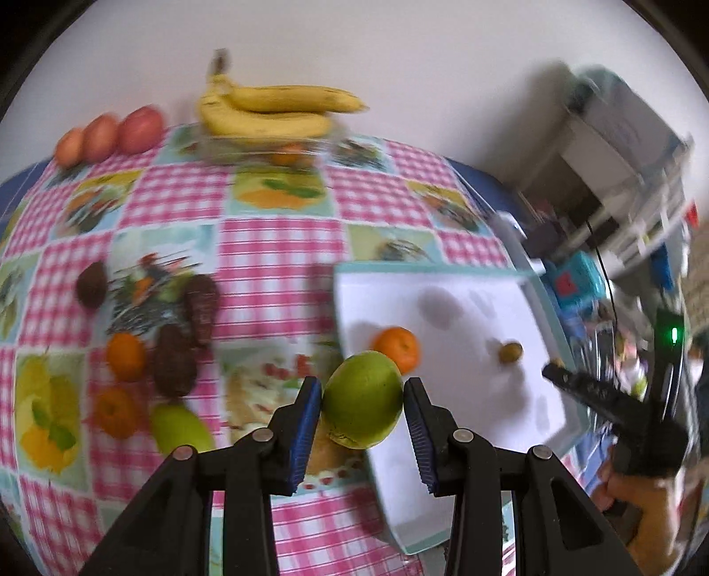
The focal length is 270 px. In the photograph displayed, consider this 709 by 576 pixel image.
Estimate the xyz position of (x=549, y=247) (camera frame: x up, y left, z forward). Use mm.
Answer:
(90, -270, 307)

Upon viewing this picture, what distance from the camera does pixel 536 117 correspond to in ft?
1.248

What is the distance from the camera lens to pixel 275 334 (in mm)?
202

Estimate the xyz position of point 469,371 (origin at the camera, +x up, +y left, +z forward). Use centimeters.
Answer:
(-5.7, -10.4, 23.8)

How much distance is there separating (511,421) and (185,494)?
0.905 feet

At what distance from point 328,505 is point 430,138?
1.849 feet

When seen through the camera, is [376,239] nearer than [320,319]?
No

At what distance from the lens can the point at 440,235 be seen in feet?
1.024

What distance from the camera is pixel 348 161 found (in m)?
0.348

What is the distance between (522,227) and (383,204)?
1.071 feet

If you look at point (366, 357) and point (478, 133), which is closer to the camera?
point (366, 357)

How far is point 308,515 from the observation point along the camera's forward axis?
14.6cm

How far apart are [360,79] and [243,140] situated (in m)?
0.234

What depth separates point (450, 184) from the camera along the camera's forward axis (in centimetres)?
41.2

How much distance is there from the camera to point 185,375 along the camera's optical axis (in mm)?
142

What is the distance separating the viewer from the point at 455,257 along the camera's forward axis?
0.306m

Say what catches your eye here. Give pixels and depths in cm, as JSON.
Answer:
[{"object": "small brown fruit", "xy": [511, 352], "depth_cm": 24.4}, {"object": "white tray", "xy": [465, 306], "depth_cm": 27.6}, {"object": "green fruit", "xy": [364, 399], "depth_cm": 10.7}]

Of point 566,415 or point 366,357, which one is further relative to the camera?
point 566,415
